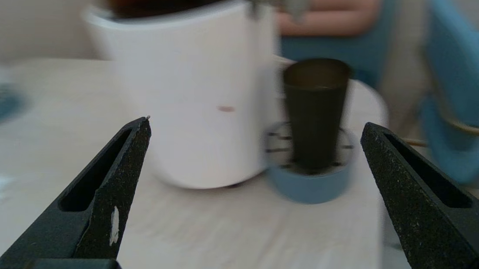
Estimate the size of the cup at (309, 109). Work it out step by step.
True size ~ 13.5 cm
Endpoints: (298, 165), (320, 58)
Apparent size = sqrt((320 - 298)**2 + (165 - 58)**2) = 109 px
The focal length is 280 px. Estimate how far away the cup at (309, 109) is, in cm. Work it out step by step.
Distance from the camera = focal length * true size / apparent size = 280 * 13.5 / 109 = 34.7 cm
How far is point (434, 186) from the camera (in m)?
0.096
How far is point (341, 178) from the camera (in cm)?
36.2
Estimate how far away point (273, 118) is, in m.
0.402
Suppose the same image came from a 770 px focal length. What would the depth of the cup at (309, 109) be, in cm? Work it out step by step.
Distance from the camera = focal length * true size / apparent size = 770 * 13.5 / 109 = 95.4 cm
